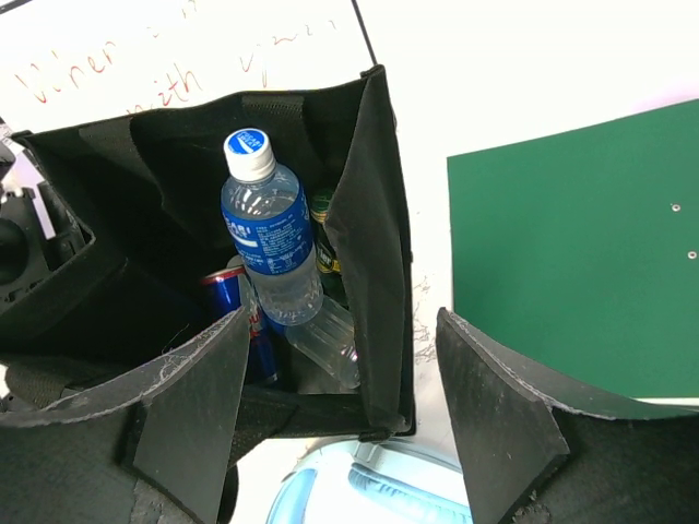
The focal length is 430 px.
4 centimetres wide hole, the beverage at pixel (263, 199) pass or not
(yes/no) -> No
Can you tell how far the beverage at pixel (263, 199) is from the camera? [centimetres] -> It's roughly 30.0 centimetres from the lens.
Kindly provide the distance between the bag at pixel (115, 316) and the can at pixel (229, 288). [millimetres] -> About 139 millimetres apart.
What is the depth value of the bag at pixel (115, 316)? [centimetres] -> 29.7 centimetres, roughly.
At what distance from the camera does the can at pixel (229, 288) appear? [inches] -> It's roughly 16.8 inches from the lens.
